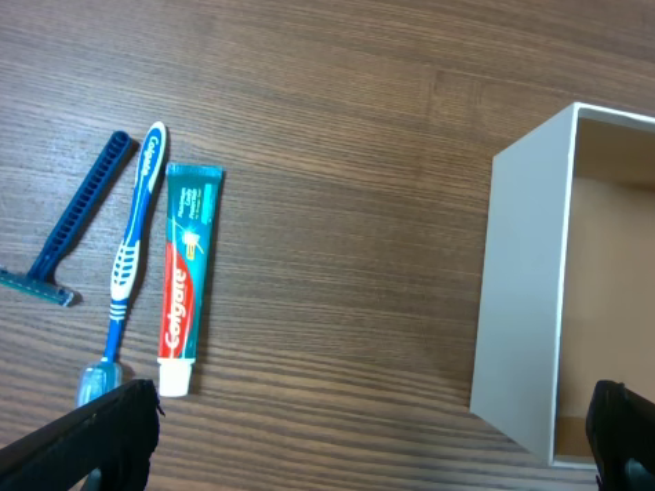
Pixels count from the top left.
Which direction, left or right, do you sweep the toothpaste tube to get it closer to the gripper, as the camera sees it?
Right

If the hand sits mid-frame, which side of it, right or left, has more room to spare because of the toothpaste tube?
Right

